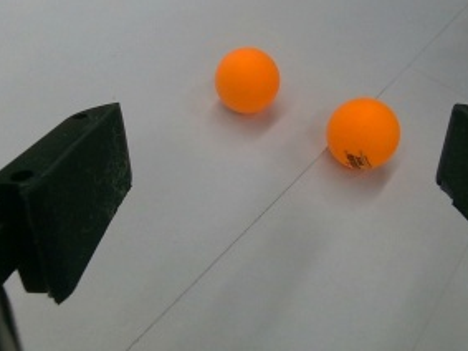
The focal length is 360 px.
- How wide do my fingers need to spread to hold the orange ball @ (247, 76)?
- About 3.7 cm.
- please estimate depth for the orange ball @ (247, 76)
- About 20.5 cm.
